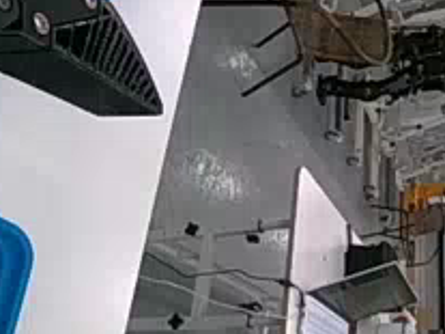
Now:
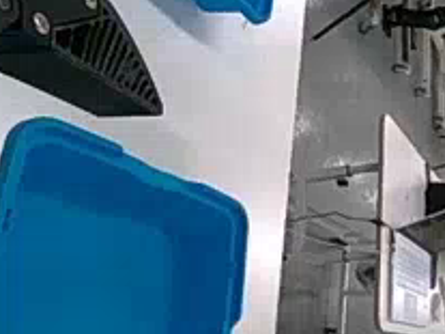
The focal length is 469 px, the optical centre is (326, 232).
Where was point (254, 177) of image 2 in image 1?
[93, 207]
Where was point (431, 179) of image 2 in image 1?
[352, 242]
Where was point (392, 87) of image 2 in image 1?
[323, 152]
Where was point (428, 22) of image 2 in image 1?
[361, 94]
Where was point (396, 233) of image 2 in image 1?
[307, 296]
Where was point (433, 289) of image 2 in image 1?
out of view
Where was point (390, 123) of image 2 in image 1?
[306, 177]
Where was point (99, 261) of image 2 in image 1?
out of view
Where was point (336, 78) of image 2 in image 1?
[265, 137]
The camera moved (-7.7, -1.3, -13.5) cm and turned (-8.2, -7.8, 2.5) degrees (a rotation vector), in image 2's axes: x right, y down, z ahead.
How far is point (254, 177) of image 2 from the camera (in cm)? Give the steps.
Same point in image 1: (93, 207)
Lens distortion: small
With the camera's turn undone = (93, 207) rotated by (8.2, 7.8, -2.5) degrees = (163, 150)
Parallax in x = 163 - 254 = -91 px
Pixels from centre = 163 - 326 = -163 px
Depth = (focal length * move right - pixels from centre * move ahead) / parallax = (469 * (-7.7) - (-163) * (-13.5)) / (-91) = (-3611.3 - 2200.5) / (-91) = -5811.8 / (-91) = 63.9 cm
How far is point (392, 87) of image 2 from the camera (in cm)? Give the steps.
Same point in image 1: (323, 152)
Lens distortion: small
With the camera's turn undone = (323, 152) rotated by (8.2, 7.8, -2.5) degrees = (383, 78)
Parallax in x = 383 - 392 = -9 px, too small to triangulate
Estimated depth ≈ 349.2 cm
